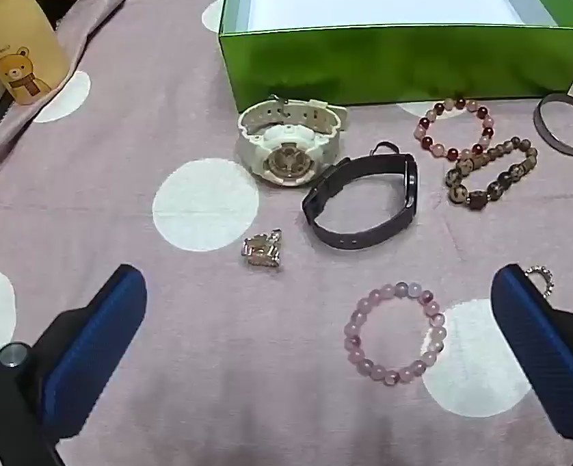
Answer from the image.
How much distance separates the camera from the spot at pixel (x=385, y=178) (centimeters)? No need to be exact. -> The camera is 27 centimeters from the spot at pixel (x=385, y=178).
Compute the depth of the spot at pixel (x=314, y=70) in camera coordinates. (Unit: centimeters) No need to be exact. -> 26 centimeters, roughly.
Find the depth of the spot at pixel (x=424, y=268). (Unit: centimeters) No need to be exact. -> Close to 24 centimeters.
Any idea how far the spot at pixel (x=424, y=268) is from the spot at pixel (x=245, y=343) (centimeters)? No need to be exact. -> They're about 11 centimeters apart.
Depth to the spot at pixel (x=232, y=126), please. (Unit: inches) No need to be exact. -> I'd say 12 inches.
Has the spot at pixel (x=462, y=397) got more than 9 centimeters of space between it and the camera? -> Yes.
